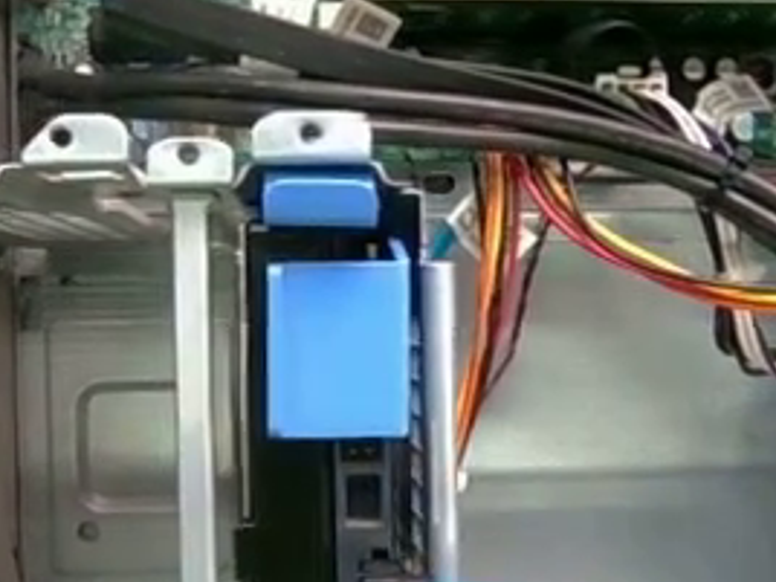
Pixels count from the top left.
The width across the blue block at (334,311) works out to 2.1 centimeters.
Looking through the camera, the blue block at (334,311) is about 16.9 centimeters away.
